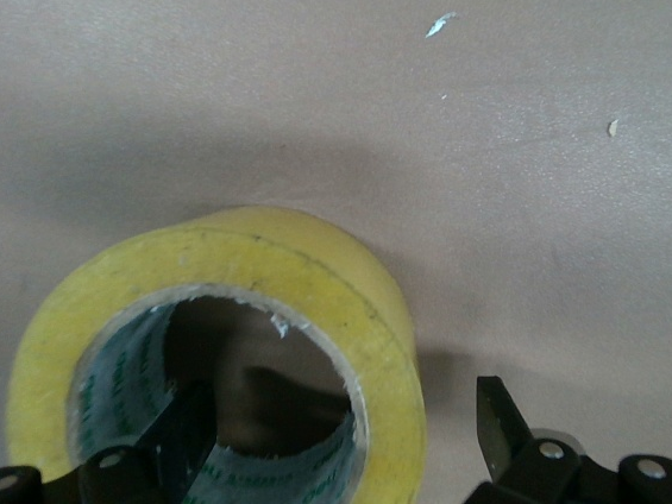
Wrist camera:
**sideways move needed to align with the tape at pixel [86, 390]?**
Compared with the fingertips, the tape at pixel [86, 390] sits off to the side by 6.6 cm left.

